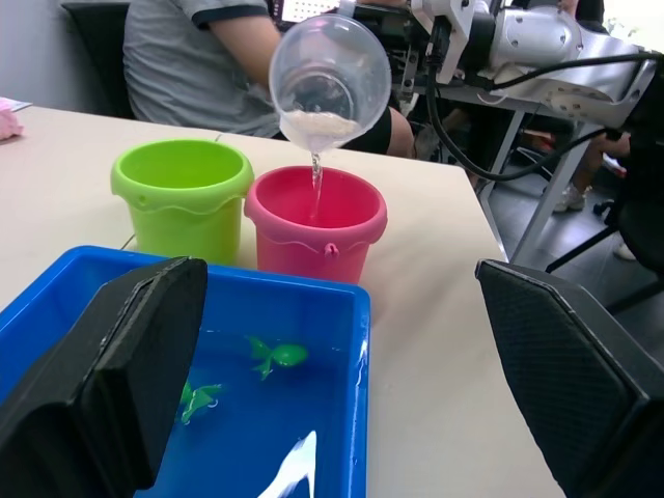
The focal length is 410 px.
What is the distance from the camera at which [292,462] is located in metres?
0.236

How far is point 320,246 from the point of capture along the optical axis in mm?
306

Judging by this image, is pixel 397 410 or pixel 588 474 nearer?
pixel 588 474

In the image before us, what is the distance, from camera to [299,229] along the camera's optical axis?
0.303m

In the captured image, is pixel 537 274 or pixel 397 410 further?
pixel 397 410

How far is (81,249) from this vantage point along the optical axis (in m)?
0.274

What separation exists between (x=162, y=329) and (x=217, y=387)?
8.67 inches

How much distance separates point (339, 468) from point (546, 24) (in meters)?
0.349

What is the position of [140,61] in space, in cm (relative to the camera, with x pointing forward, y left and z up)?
(87.2, 40.4, 40.3)

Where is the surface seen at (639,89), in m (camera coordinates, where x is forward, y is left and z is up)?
(0.323, -0.250, 0.128)

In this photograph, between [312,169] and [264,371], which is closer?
[264,371]

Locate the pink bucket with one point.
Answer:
[316,221]

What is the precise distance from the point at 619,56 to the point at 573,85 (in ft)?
0.113

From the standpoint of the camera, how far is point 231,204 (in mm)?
349

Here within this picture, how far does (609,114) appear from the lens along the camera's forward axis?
345 mm

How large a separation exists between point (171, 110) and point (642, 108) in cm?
87.1

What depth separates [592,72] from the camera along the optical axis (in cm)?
32.3

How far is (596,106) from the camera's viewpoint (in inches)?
13.55
